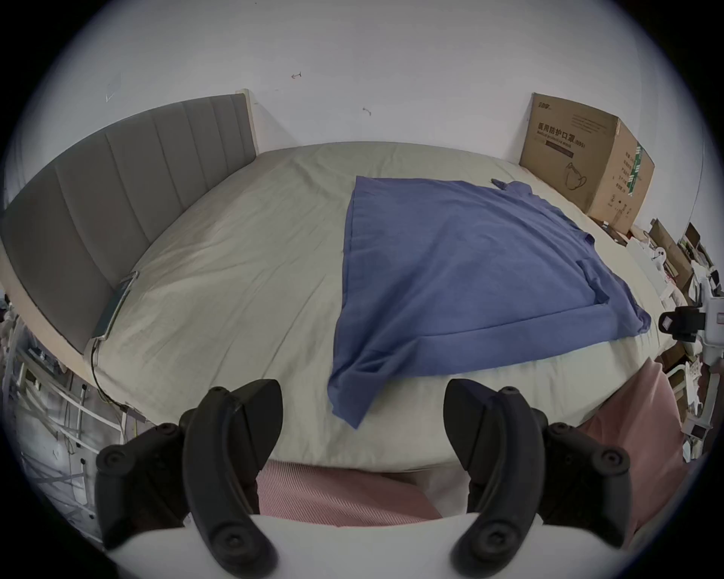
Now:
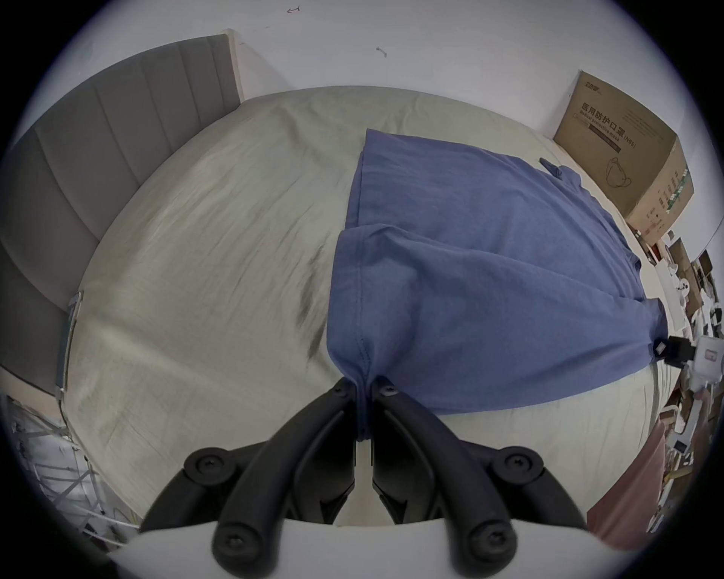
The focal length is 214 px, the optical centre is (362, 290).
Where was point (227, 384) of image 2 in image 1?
[279, 290]
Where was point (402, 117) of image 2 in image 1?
[382, 165]
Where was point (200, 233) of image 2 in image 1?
[256, 232]
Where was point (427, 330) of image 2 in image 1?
[387, 262]
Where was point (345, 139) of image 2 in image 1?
[343, 183]
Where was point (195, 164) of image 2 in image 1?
[237, 197]
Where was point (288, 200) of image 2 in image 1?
[311, 216]
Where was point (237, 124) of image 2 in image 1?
[262, 172]
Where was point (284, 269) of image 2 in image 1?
[313, 244]
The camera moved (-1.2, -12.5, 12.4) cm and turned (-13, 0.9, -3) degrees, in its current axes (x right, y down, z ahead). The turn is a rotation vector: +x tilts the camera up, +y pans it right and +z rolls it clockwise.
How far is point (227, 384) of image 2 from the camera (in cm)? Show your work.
Match in image 1: (279, 290)
Lens distortion: too large to triangulate
Estimated depth ≈ 11.8 cm
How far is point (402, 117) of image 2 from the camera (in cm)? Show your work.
Match in image 1: (382, 165)
Lens distortion: too large to triangulate
Estimated depth ≈ 35.8 cm
